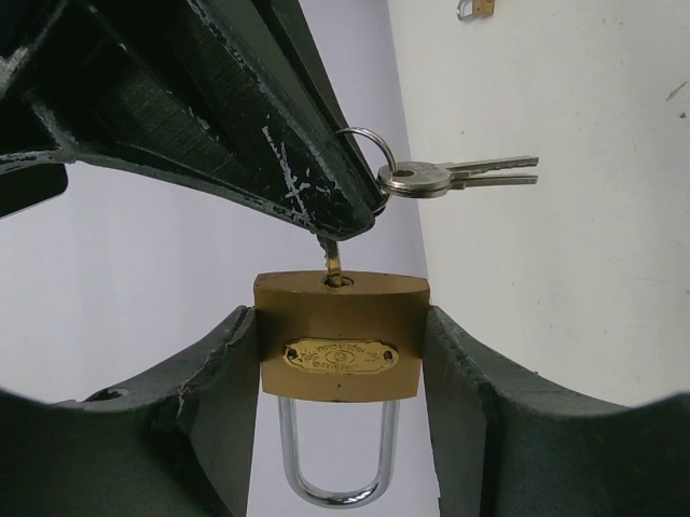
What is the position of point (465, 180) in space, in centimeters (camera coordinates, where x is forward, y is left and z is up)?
(11.2, -3.2, 2.2)

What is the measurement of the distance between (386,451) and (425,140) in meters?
0.566

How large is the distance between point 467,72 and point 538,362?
1.131 ft

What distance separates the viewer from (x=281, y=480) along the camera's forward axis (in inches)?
26.09

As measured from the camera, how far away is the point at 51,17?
0.291 ft

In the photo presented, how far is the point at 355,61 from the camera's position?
76.3cm

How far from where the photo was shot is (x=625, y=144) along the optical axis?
11.80 inches

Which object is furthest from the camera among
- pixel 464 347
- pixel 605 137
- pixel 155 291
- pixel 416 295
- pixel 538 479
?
pixel 155 291

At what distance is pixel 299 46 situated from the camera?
0.351 feet

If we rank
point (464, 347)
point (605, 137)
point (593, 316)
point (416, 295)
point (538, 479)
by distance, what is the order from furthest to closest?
point (593, 316)
point (605, 137)
point (416, 295)
point (464, 347)
point (538, 479)

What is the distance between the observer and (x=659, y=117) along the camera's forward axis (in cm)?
27.3

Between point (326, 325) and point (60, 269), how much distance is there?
0.674m

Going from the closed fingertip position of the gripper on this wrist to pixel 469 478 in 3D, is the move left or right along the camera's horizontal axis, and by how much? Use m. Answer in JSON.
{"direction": "right", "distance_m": 0.025}

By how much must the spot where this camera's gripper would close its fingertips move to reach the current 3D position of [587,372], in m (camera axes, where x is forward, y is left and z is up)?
(0.213, -0.209, -0.077)

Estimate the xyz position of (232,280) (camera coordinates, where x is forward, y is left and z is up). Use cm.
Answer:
(68.7, 18.4, -2.9)

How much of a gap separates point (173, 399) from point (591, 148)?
14.26 inches

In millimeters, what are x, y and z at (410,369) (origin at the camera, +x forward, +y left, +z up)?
(142, -22, -36)

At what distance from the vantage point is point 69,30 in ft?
0.306

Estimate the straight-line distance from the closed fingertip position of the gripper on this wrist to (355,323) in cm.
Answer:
1.6

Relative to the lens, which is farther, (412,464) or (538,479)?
(412,464)

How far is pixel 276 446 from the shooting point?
2.189 feet

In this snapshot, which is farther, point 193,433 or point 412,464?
point 412,464

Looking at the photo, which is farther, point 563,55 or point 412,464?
point 412,464

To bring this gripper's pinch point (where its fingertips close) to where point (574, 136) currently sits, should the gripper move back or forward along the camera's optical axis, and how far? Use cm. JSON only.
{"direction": "forward", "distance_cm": 19.8}

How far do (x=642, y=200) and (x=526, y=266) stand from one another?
0.499 feet

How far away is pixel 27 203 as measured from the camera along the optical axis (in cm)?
16.9

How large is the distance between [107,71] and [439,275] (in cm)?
59.8
